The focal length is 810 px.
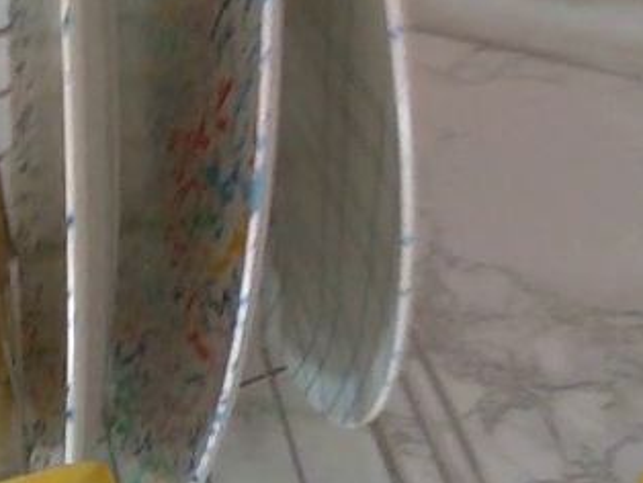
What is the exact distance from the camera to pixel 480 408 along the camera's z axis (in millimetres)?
294

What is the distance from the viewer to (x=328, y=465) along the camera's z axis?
293 mm

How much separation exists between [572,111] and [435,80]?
0.071 metres

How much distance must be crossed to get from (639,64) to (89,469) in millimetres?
343

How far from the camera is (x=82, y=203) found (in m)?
0.131

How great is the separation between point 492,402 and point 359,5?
196mm

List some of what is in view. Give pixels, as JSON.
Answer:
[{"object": "blue-rimmed white plate", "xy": [340, 109]}]

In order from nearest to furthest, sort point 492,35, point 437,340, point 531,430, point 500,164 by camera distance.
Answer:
1. point 531,430
2. point 437,340
3. point 500,164
4. point 492,35

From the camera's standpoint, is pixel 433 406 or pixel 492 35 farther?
pixel 492 35

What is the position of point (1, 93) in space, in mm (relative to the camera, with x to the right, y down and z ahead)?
(-175, -82, 447)

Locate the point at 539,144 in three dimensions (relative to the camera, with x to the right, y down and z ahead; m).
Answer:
(0.100, -0.044, 0.361)

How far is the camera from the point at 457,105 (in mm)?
385

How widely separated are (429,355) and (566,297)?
0.192ft

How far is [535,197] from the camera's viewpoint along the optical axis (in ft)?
1.128

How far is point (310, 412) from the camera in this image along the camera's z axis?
1.004 ft

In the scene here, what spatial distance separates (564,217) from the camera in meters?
0.335

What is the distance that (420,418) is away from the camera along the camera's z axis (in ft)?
0.971
